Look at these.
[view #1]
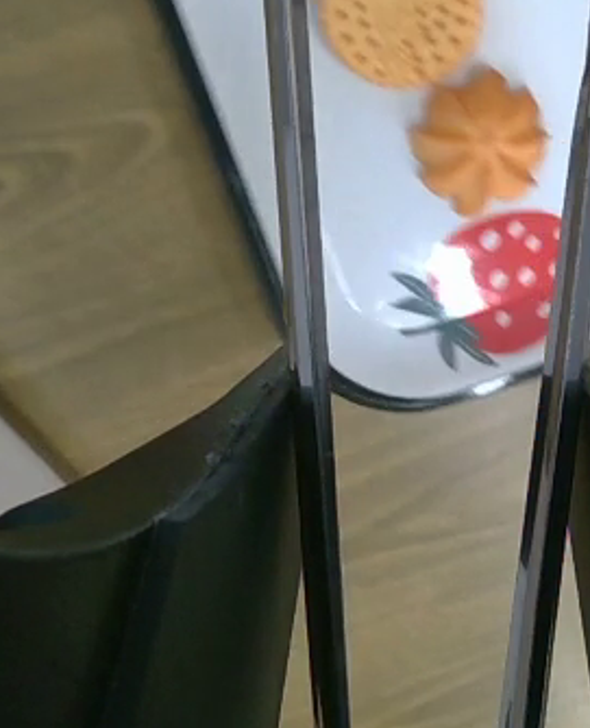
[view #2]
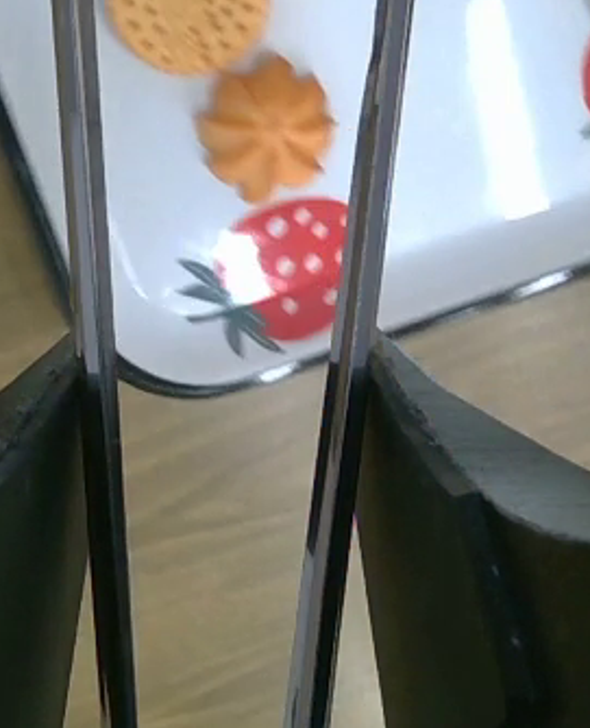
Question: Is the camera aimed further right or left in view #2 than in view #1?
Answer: right

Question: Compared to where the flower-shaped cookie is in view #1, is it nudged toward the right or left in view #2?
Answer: left

